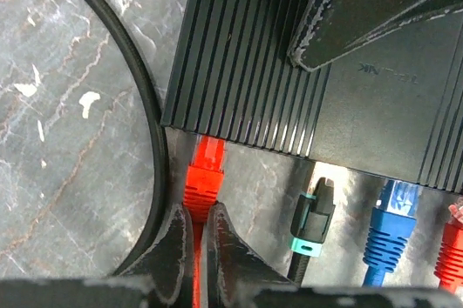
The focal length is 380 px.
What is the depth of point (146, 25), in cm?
14.8
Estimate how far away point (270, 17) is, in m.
0.126
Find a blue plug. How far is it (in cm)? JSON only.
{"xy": [393, 213], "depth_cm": 13.7}
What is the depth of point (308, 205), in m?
0.138
